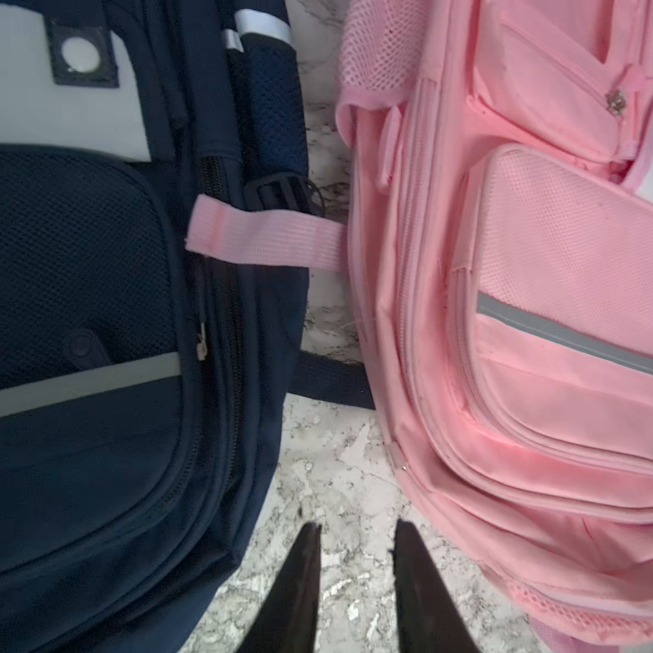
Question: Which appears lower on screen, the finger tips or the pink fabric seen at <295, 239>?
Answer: The finger tips

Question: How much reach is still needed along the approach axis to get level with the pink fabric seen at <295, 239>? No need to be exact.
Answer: 11 centimetres

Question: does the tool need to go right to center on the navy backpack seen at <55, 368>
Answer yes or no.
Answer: No

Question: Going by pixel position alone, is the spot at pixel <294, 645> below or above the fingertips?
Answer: Below

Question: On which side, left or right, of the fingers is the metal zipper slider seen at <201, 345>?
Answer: Left

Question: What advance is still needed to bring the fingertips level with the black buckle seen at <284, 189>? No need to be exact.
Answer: 12 centimetres

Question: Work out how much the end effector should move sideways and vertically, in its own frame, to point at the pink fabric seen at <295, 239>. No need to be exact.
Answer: 2 centimetres to the left, 4 centimetres up

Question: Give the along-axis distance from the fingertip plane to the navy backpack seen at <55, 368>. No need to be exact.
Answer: 6 centimetres

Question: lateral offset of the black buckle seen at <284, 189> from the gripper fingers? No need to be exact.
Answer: 3 centimetres to the left

